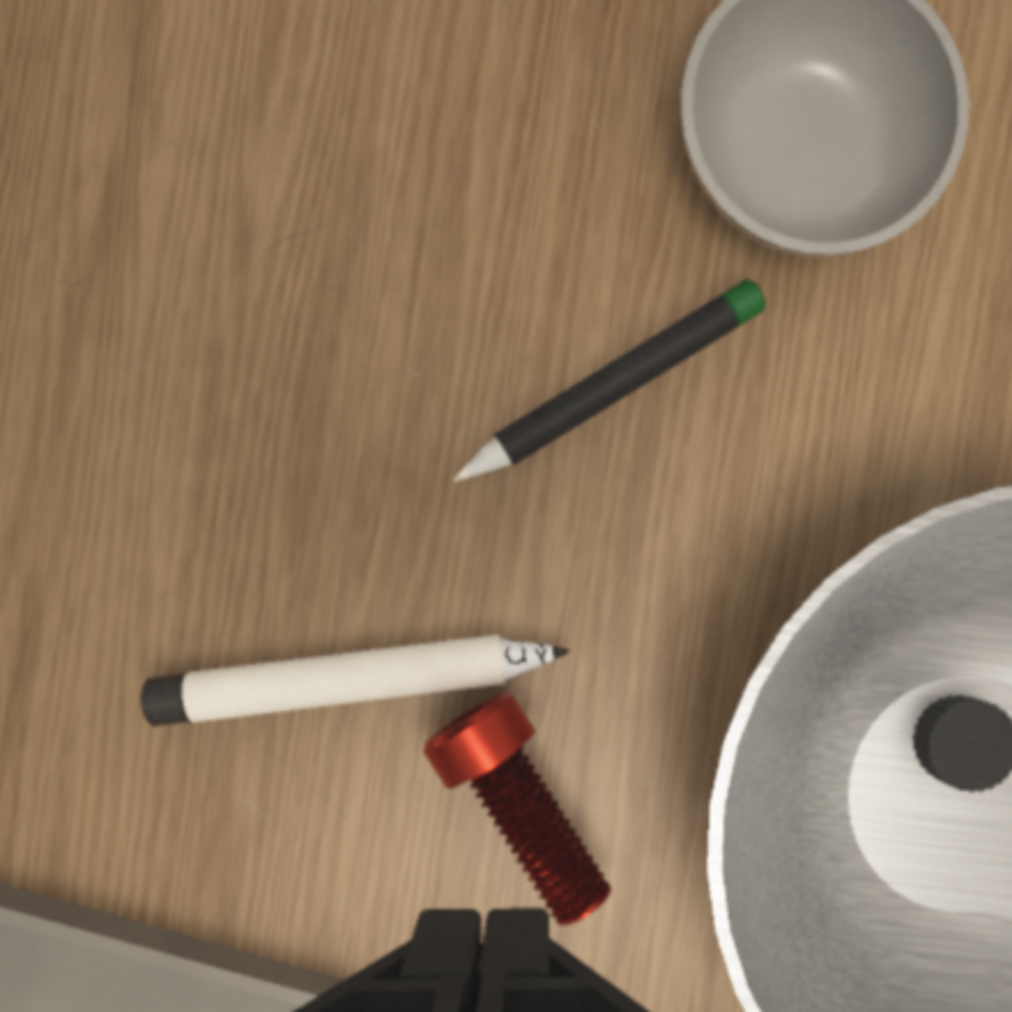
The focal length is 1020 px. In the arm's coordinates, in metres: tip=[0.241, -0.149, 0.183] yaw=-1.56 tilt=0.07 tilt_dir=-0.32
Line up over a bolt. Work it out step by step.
Bolt: at (518, 803)
Going straight down, the gripper lands at: (502, 784)
Error right in the picture ≈ 0.004 m
Error up in the picture ≈ -0.006 m
Picture right, in the arm's axes = (cos(yaw), sin(yaw)) = (cos(-1.56), sin(-1.56)) = (0.011, -1.000)
Picture up, in the arm's axes = (-sin(yaw), cos(yaw)) = (1.000, 0.011)
Move = error right × picture right + error up × picture up = 0.004 × (0.011, -1.000) + (-0.006) × (1.000, 0.011) = (-0.006, -0.004) m
New position = tip + move = (0.241, -0.149) + (-0.006, -0.004) = (0.235, -0.153) m
Distance to move = √((-0.006)² + (-0.004)²) = 0.007 m
Lined up already (within 0.02 m)? 0.007 < 0.02, so yes
